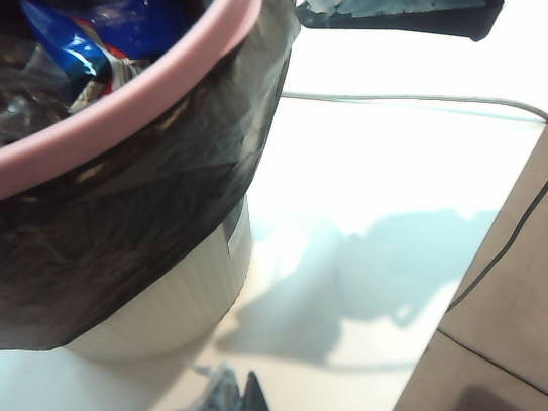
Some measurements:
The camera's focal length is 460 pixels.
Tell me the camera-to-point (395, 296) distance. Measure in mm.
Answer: Maybe 379 mm.
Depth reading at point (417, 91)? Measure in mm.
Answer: Approximately 513 mm.
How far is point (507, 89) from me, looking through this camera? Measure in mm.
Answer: Looks like 503 mm.
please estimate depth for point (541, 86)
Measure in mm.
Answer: Maybe 500 mm.
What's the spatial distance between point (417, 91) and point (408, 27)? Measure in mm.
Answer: Straight line: 353 mm.
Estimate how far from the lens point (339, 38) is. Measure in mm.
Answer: Close to 579 mm.
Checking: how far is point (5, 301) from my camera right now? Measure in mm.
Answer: Somewhere near 179 mm.
